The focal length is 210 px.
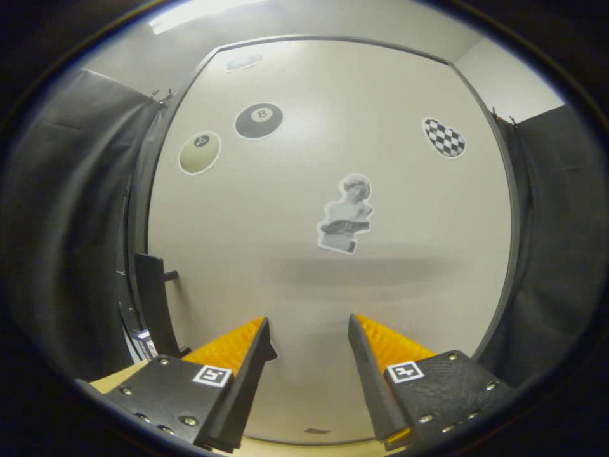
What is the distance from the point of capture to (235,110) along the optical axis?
16.4cm

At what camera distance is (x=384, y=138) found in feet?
0.494

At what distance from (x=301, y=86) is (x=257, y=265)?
0.645 ft

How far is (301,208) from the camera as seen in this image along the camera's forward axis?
15.2 cm

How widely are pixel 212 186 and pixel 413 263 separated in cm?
17.8

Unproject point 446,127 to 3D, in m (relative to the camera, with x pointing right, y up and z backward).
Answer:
(0.138, 0.116, -0.146)

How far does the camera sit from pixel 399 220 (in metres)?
0.145

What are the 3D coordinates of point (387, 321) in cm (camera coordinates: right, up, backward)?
(6.6, -8.4, -13.9)

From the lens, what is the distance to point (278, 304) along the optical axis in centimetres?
14.8

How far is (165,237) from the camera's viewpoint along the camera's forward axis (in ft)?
0.532

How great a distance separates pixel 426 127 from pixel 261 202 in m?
0.170

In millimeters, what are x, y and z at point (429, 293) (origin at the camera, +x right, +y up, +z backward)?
(101, -59, -139)

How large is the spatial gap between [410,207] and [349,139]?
0.079 m

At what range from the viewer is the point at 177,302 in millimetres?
156

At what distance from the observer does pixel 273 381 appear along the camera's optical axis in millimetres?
140

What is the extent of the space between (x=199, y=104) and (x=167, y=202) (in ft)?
0.431

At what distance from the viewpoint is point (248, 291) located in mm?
151

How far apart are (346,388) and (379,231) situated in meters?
0.169
